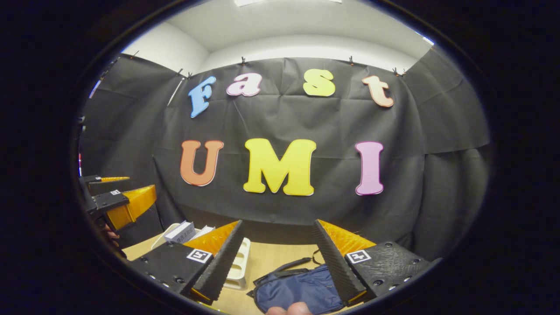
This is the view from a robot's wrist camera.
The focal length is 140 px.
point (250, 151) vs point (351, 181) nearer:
point (351, 181)
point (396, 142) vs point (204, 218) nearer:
point (396, 142)
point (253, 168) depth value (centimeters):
72.8
